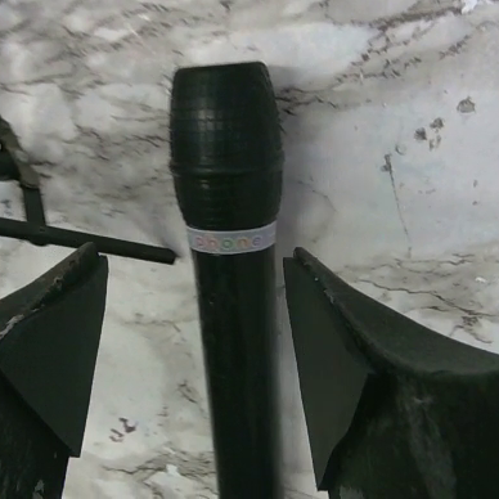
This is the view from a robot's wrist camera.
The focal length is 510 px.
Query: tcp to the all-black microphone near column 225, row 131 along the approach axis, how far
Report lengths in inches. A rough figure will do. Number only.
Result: 2
